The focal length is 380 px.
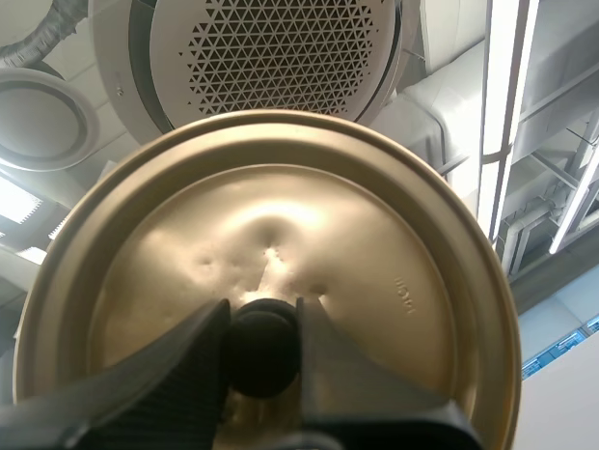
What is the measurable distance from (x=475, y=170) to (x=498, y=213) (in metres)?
0.517

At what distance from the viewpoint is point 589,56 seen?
6.421ft

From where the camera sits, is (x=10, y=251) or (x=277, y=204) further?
(x=10, y=251)

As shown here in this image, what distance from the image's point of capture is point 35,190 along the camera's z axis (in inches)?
42.18

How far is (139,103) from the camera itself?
37.51 inches

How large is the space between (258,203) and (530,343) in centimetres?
541.8

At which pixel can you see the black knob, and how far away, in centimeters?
(262, 346), 12.2 centimeters

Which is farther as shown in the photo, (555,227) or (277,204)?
(555,227)

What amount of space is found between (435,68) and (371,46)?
3.296 ft

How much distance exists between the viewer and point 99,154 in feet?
6.454

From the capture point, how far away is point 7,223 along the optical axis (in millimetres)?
1073

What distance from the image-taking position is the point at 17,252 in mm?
1131

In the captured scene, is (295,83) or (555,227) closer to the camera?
(295,83)

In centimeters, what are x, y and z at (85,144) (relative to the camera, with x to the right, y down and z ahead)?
(-60.1, -22.7, 106.0)

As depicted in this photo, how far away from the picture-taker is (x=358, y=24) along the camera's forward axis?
3.515 ft

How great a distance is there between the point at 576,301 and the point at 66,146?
539.3cm

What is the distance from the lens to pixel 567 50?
184.1cm

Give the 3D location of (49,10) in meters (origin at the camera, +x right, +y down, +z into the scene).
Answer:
(-0.625, -0.538, 0.946)
